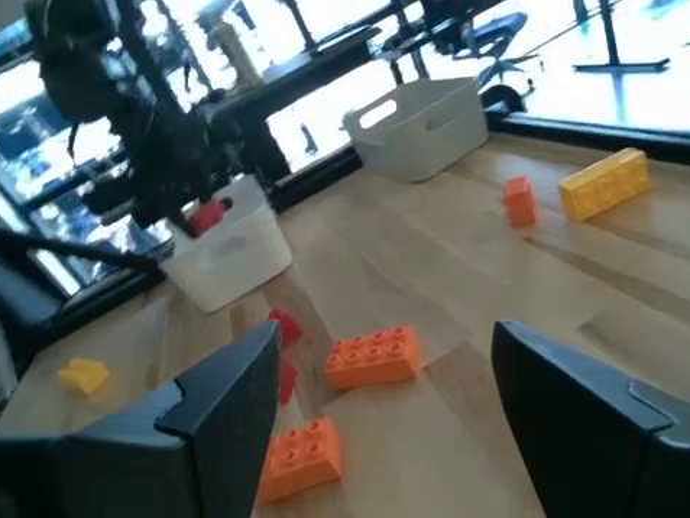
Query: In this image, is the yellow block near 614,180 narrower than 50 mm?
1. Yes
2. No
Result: 1
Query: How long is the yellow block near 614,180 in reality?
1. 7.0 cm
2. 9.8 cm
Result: 1
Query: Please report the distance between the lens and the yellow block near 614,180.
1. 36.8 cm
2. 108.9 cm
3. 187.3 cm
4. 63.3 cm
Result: 1
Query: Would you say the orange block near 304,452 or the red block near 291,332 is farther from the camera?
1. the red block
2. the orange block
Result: 1
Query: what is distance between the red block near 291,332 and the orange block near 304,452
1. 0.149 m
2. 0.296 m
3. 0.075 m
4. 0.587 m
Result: 1
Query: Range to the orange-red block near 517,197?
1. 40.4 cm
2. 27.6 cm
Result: 1
